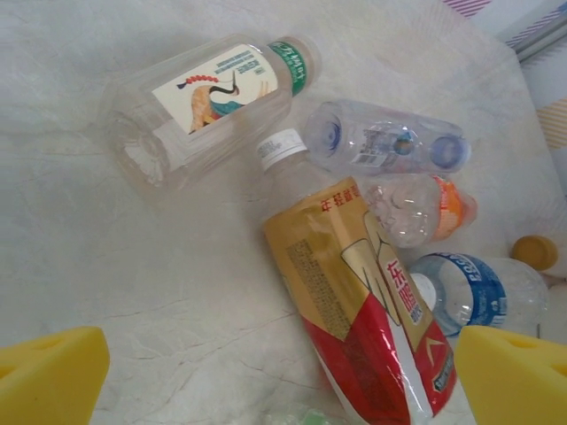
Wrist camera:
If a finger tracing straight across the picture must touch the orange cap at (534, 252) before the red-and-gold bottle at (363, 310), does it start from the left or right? right
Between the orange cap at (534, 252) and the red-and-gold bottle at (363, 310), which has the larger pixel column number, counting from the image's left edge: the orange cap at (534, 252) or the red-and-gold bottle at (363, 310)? the orange cap
